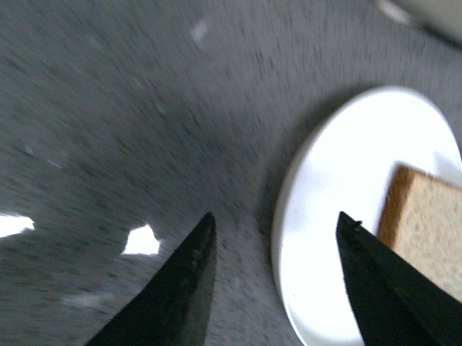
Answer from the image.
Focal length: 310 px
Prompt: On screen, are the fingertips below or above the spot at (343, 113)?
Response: Below.

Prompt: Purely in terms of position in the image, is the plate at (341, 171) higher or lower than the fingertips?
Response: Higher.

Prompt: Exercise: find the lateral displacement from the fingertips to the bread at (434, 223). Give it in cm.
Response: Right by 12.3 centimeters.

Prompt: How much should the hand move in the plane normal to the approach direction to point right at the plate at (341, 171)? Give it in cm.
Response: Right by 5.1 centimeters, then down by 3.0 centimeters.

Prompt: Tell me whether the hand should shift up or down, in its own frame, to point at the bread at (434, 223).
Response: Down.

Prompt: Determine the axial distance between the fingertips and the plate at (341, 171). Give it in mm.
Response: 85 millimeters.

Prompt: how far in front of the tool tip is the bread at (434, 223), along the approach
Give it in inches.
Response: 3.3 inches.

